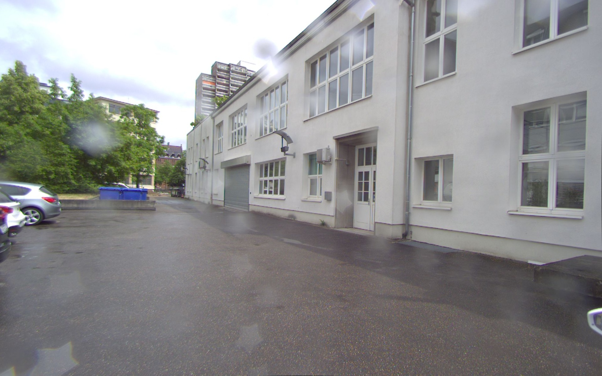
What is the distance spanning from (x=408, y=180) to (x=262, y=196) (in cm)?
1080

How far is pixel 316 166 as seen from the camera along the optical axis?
1411cm

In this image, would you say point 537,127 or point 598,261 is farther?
point 537,127

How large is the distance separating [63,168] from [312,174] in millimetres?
18938

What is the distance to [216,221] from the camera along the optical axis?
1286 centimetres

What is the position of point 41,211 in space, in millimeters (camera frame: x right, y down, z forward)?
(-9402, 731, 11104)

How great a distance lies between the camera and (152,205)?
702 inches

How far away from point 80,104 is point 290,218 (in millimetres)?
19569

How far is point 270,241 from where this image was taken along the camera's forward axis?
18.4m

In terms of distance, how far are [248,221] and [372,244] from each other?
5.50 metres

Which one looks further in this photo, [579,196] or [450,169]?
[450,169]

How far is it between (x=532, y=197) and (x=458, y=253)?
268 centimetres

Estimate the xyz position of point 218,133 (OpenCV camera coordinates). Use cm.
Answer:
(-818, -525, 2968)

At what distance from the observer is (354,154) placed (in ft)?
41.3

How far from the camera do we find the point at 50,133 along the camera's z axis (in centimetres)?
2549

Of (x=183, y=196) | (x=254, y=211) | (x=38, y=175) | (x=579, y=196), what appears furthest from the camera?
(x=183, y=196)

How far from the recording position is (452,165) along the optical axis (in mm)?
8443

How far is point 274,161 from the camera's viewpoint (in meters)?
18.8

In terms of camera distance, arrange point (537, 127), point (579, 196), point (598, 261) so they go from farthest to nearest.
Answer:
1. point (537, 127)
2. point (579, 196)
3. point (598, 261)

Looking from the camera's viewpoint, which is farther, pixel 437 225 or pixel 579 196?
pixel 437 225

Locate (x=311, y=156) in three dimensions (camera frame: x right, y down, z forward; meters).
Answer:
(0.38, -1.56, 15.00)

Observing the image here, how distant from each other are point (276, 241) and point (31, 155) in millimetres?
18308

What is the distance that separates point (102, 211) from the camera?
52.3 feet
